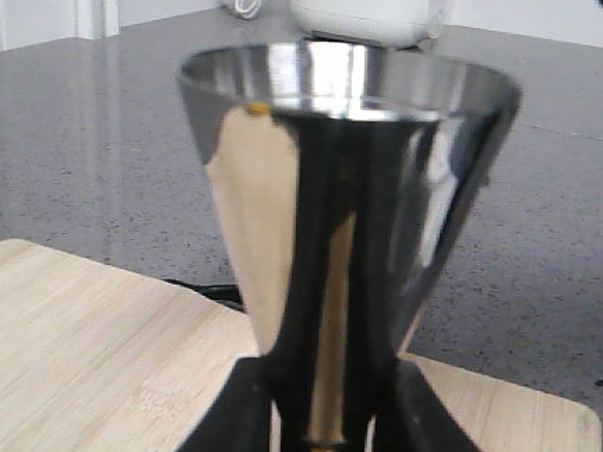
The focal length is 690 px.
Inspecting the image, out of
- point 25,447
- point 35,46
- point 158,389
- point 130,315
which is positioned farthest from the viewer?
point 35,46

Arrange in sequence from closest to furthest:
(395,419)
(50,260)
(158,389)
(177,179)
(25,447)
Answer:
(395,419), (25,447), (158,389), (50,260), (177,179)

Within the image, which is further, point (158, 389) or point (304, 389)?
point (158, 389)

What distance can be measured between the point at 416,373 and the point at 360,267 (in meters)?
0.033

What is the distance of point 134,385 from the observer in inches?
10.00

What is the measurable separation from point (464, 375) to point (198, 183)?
0.842 ft

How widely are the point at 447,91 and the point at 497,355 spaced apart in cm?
23.8

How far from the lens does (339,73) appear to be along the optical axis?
11.4 cm

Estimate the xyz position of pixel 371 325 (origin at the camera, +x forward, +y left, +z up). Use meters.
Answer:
(0.089, -0.009, -0.013)

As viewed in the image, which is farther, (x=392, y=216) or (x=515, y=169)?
(x=515, y=169)

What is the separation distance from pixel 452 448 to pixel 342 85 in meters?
0.060

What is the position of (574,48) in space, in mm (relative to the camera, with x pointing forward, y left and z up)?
(1106, -445, 290)

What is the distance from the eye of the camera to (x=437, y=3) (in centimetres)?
93.4

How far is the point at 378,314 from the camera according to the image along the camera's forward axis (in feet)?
0.287

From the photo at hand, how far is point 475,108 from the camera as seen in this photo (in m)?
0.101

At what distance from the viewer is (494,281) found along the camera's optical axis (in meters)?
0.384

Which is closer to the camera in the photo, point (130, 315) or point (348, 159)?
point (348, 159)

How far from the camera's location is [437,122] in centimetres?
7.1

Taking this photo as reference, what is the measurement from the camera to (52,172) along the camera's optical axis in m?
0.469

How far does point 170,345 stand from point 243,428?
0.638 ft

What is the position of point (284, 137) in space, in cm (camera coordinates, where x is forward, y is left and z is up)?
(7.2, 0.2, 0.9)

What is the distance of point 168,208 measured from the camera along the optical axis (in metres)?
0.433

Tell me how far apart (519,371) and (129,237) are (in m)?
0.222
